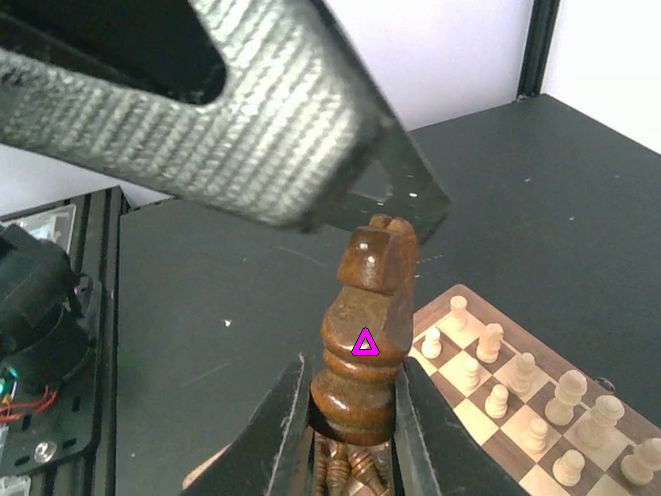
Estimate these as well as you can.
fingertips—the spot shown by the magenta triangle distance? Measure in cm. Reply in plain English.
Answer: The straight-line distance between the gripper tips and the spot shown by the magenta triangle is 3.2 cm.
